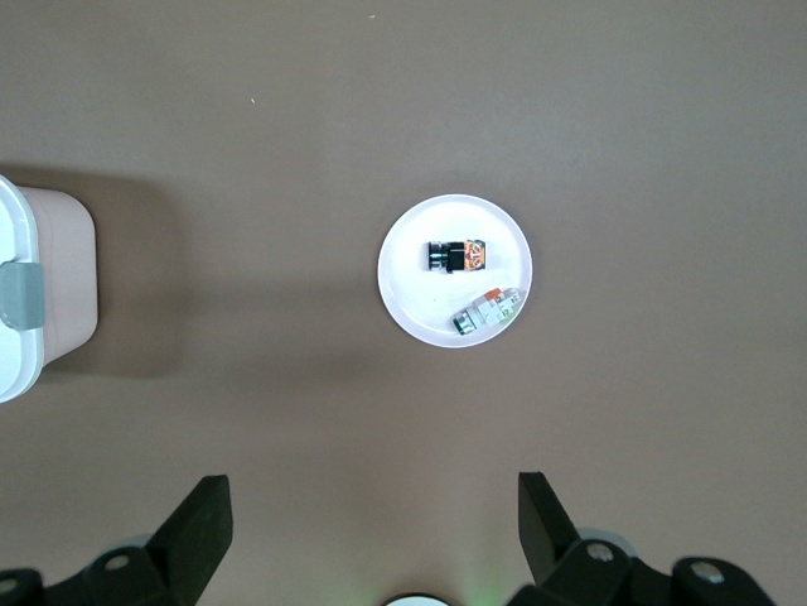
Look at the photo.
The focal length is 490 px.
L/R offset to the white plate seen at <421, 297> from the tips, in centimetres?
Right: 3.4 cm.
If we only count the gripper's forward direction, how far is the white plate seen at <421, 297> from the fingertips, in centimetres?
44.7 cm.
